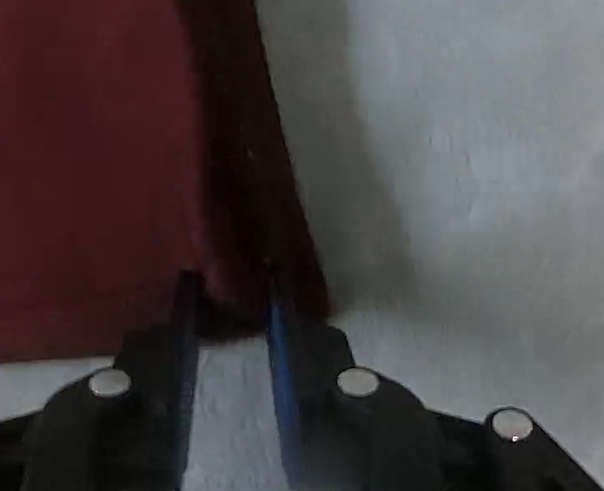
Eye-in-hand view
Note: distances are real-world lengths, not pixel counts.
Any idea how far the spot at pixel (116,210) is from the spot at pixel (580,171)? 0.139 metres.
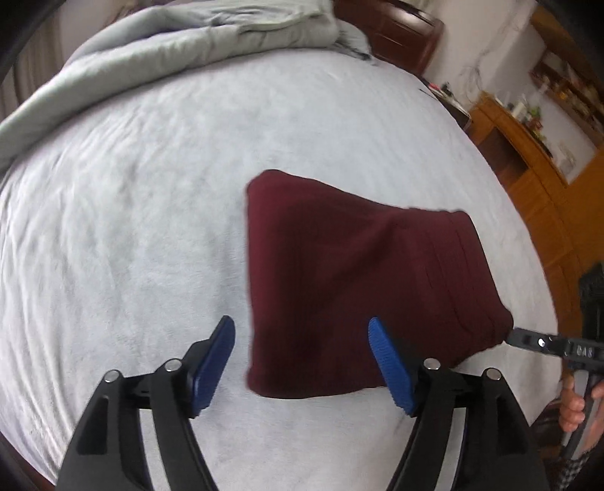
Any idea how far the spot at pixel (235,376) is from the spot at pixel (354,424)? 0.126 metres.
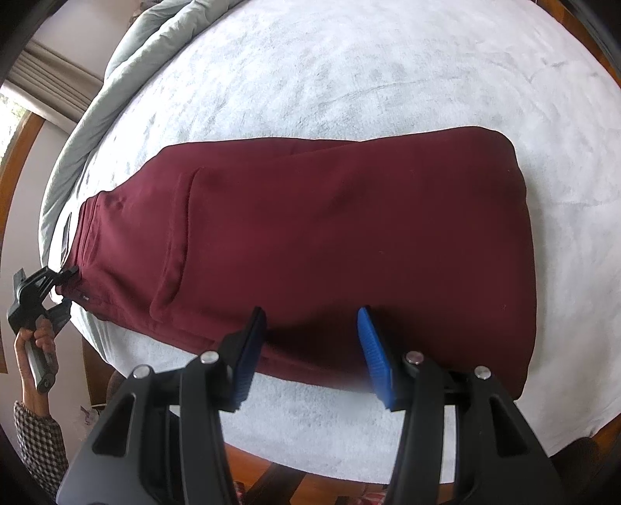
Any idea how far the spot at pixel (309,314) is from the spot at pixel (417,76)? 0.236 metres.
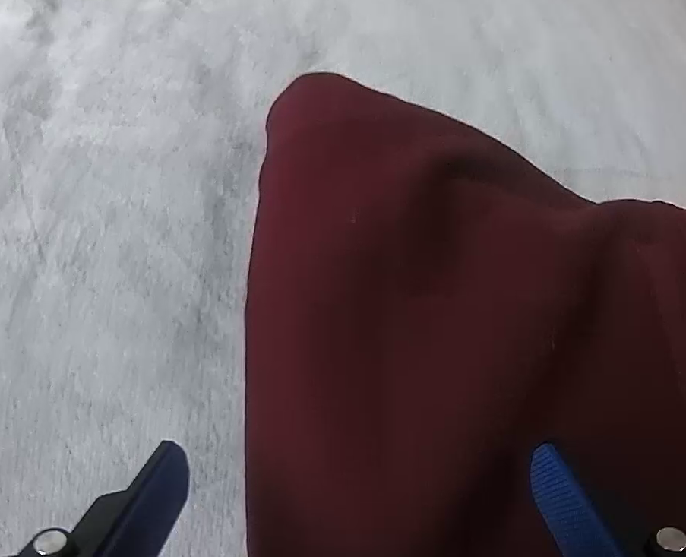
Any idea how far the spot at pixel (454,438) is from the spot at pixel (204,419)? 0.096 metres.
